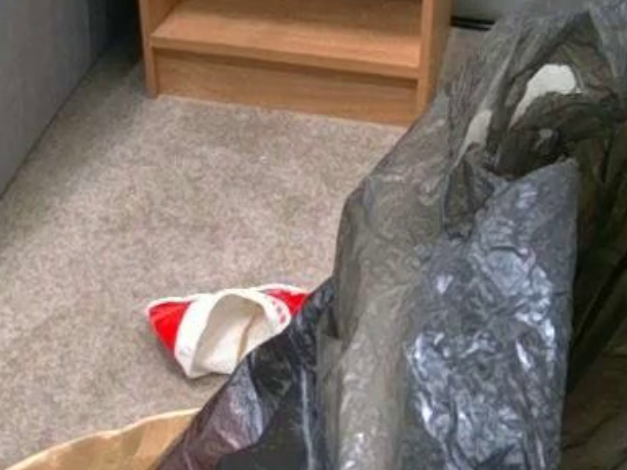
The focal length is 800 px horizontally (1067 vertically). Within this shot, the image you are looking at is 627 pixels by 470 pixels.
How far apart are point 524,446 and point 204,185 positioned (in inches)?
32.66

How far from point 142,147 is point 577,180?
879mm

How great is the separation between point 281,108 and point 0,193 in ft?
1.269

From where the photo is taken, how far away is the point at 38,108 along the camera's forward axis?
0.991m

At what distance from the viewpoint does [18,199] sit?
90.3 centimetres

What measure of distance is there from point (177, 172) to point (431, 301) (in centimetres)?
83.6

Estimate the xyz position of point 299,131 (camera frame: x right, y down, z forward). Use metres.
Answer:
(-0.020, -0.099, 1.069)

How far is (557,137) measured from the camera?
0.154 m

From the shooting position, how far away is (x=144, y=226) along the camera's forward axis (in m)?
0.871

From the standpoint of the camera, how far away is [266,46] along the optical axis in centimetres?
111.1

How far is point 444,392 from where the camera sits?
0.401 ft

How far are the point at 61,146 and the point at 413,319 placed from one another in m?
0.917

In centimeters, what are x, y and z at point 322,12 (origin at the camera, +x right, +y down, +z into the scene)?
(1.1, -23.8, 119.5)

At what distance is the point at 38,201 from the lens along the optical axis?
901 mm

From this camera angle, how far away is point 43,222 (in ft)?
2.855

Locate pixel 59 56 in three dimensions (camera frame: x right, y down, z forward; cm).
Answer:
(-32.4, -16.8, 103.1)

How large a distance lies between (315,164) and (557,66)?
0.858 m

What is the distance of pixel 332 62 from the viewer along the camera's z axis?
109.3 cm
